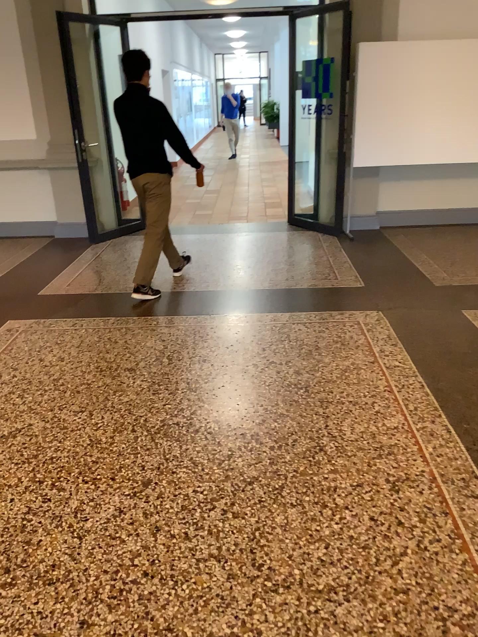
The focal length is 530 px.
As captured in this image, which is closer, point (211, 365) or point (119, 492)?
point (119, 492)

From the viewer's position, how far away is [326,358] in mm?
3186

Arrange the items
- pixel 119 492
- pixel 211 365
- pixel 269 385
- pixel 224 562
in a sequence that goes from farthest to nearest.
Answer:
pixel 211 365, pixel 269 385, pixel 119 492, pixel 224 562

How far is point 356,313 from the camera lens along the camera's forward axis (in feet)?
12.5

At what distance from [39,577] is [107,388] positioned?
1.25 metres

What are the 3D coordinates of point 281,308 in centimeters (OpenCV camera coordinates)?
(32, -2, 395)

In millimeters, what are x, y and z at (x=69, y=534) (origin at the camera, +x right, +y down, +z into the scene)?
(-621, 825, 1949)

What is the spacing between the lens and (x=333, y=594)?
5.51 ft

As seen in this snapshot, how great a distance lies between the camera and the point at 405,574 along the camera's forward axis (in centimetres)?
174

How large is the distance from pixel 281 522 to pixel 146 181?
2.87m

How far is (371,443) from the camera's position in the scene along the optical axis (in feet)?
7.86

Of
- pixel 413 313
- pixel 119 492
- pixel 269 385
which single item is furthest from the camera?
pixel 413 313

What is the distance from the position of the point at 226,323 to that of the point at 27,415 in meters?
1.49

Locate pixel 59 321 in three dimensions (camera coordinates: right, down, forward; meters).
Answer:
(-1.31, 0.07, 3.90)

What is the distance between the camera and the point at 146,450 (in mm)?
2408

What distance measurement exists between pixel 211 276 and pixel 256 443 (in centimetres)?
244

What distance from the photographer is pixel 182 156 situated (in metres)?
4.05

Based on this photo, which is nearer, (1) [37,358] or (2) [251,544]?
(2) [251,544]

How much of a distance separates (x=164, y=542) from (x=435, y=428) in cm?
135

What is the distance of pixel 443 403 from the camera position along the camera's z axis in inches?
105

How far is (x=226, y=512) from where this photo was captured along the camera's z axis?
2025 millimetres

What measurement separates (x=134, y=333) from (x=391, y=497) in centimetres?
212
